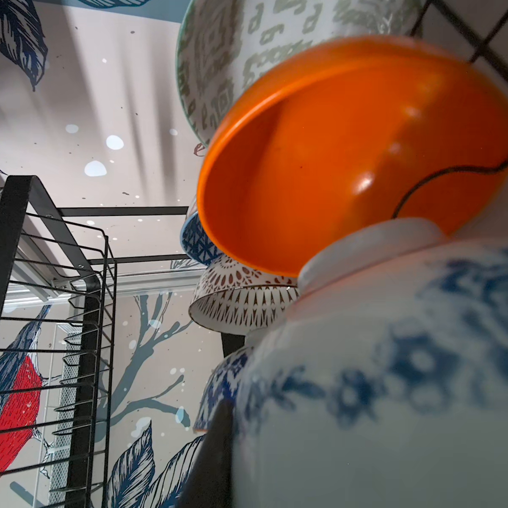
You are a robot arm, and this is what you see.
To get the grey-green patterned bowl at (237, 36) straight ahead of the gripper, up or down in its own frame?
Up.

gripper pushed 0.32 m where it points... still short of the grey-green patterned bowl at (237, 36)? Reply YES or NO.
NO.

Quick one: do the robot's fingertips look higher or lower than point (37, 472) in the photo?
Higher.

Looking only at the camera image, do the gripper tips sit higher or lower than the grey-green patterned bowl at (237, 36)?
Lower.

